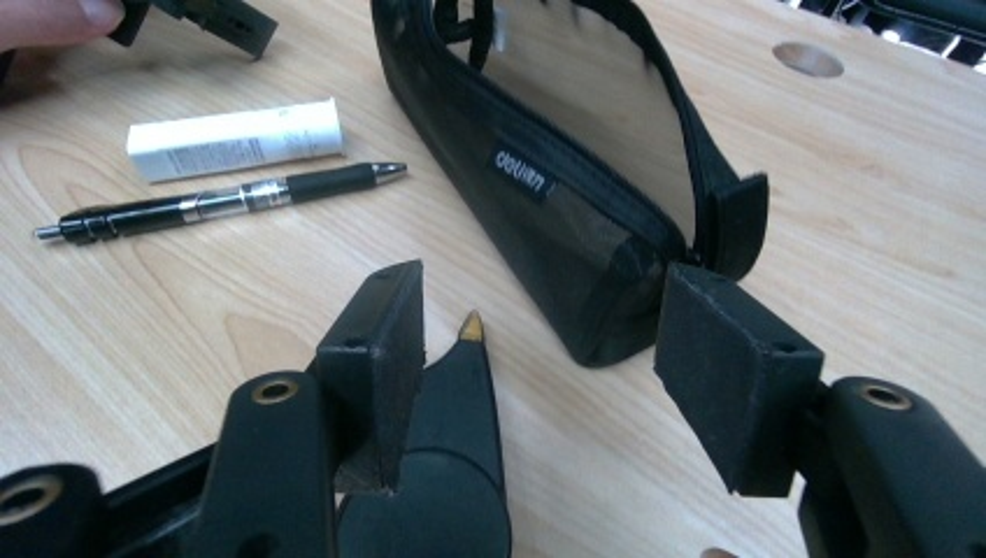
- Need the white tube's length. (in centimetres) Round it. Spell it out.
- nine centimetres
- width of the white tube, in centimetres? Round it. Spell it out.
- three centimetres
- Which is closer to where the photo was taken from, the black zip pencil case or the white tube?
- the black zip pencil case
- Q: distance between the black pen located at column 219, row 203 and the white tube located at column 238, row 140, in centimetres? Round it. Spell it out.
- three centimetres
